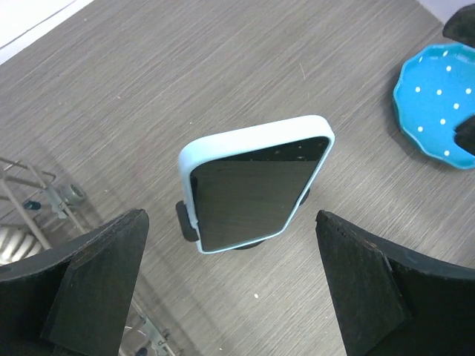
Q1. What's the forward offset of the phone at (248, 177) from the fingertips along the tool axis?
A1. 13 mm more.

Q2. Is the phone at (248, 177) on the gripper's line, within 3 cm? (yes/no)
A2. yes

